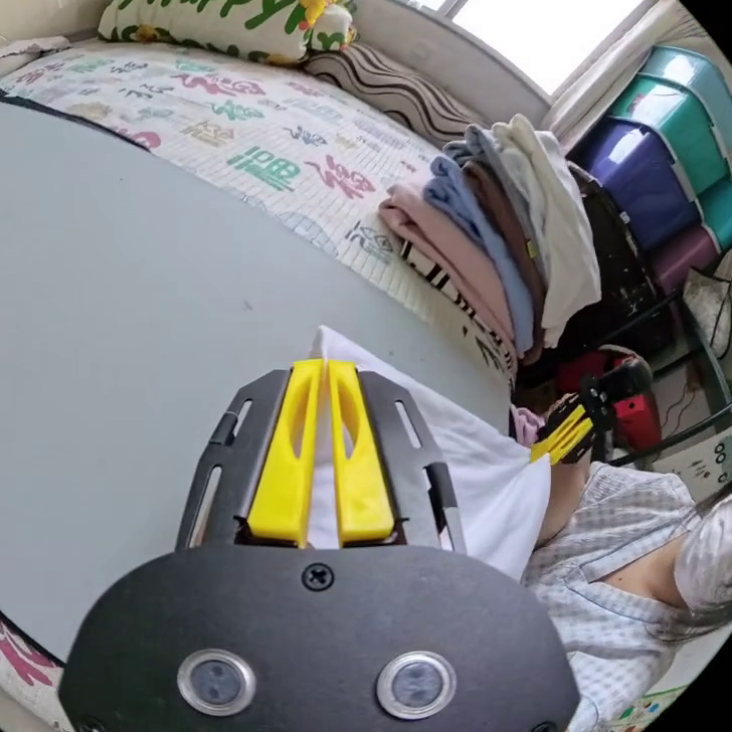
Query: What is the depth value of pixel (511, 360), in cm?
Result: Its depth is about 45.1 cm.
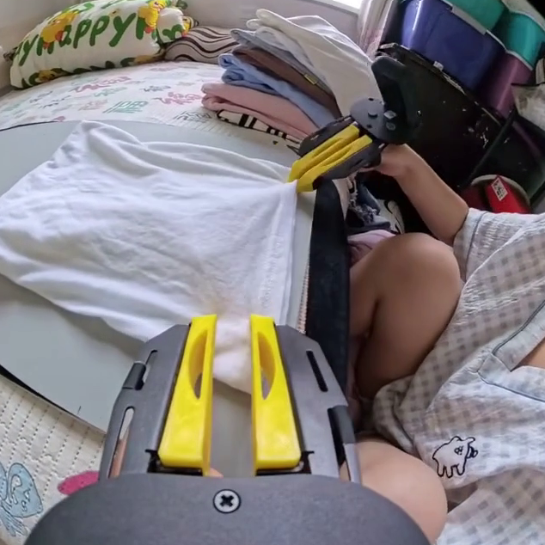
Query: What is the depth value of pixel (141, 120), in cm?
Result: Its depth is about 37.2 cm.
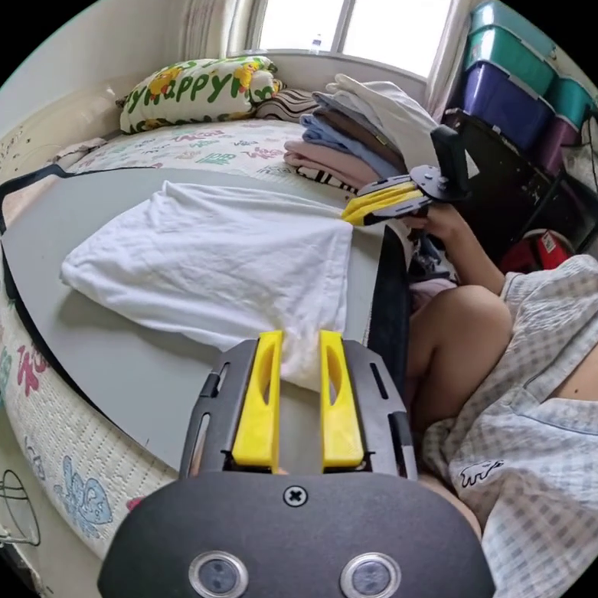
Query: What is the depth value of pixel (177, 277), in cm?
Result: Its depth is about 18.2 cm.
